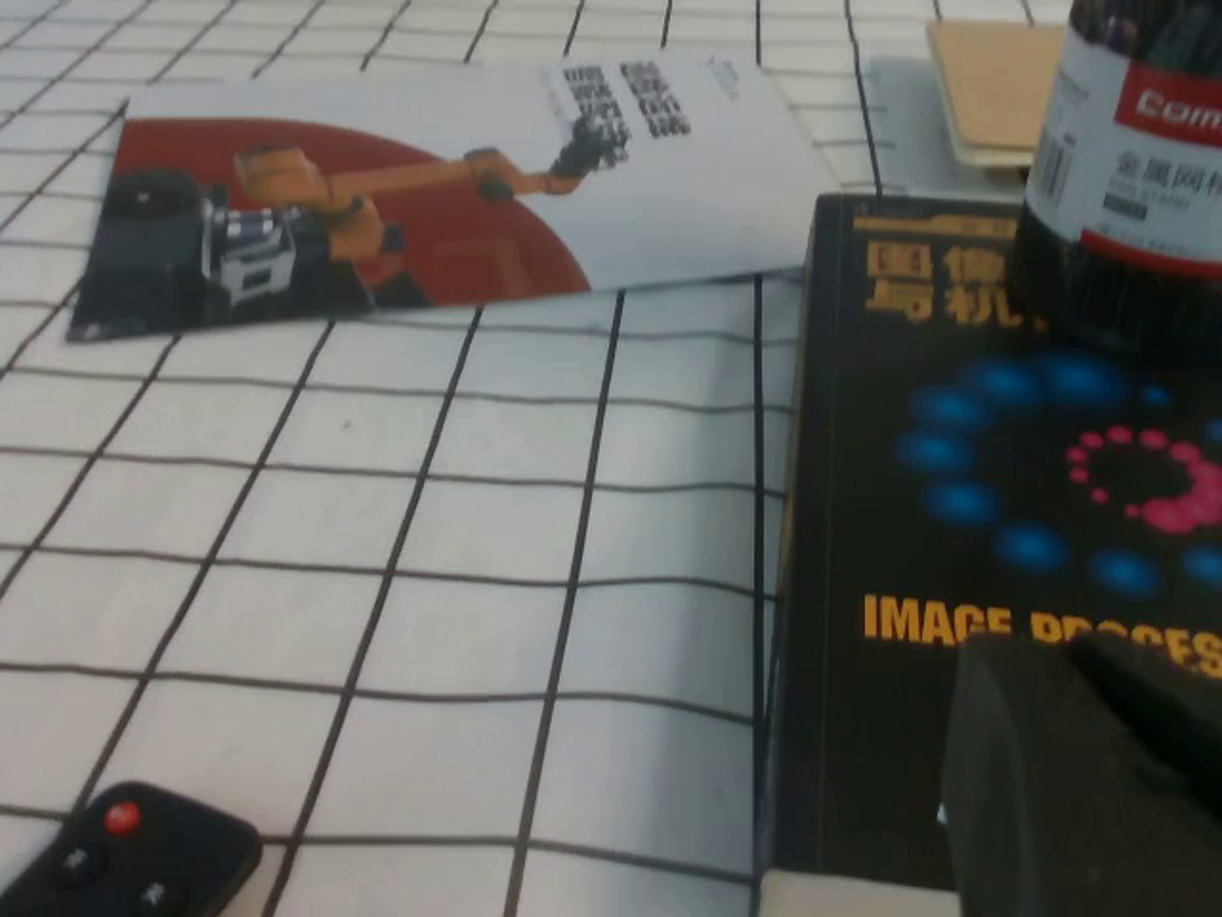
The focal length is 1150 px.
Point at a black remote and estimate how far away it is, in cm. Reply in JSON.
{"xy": [125, 860], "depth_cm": 22.4}
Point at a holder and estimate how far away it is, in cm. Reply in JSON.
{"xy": [1137, 136], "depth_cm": 28.2}
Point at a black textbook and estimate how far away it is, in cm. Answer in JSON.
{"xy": [955, 478], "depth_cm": 27.3}
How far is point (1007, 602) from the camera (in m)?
0.24
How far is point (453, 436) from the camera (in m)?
0.34
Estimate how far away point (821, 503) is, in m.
0.27
